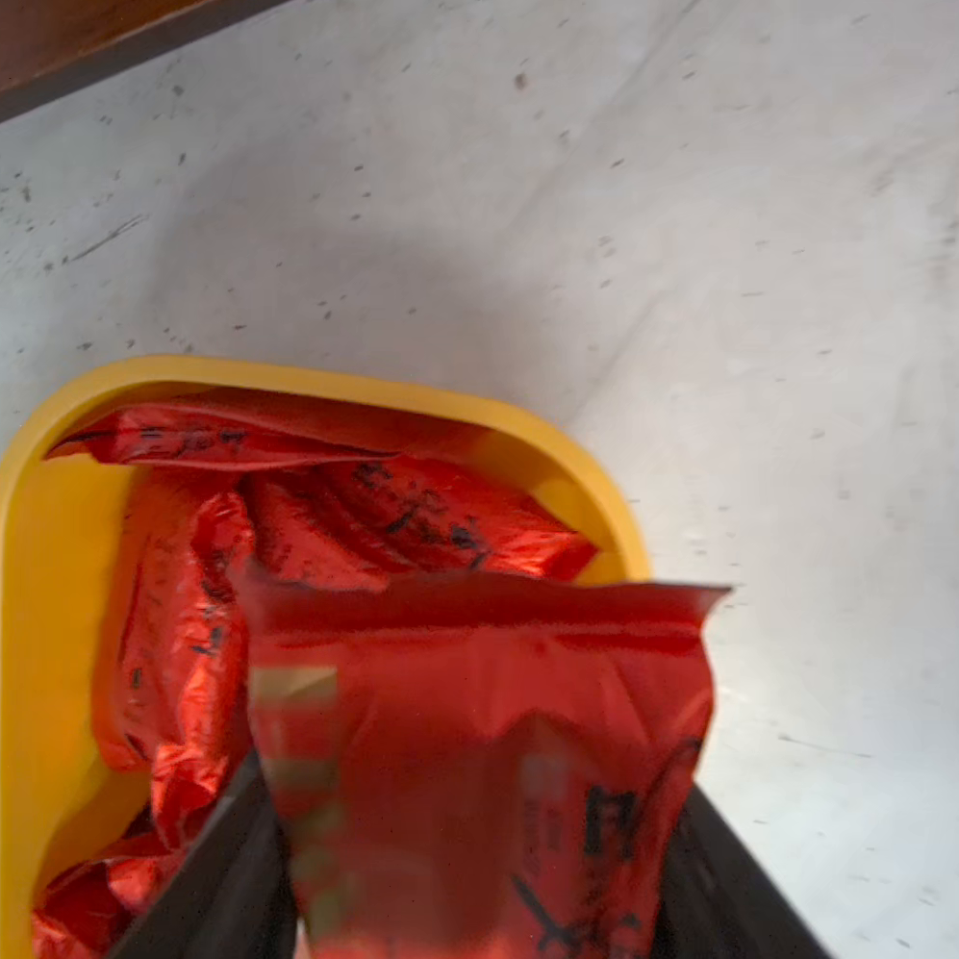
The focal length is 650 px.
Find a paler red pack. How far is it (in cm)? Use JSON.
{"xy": [477, 714], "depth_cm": 7.0}
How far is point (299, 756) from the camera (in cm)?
7.2
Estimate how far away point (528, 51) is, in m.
0.196
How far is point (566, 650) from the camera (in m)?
0.070
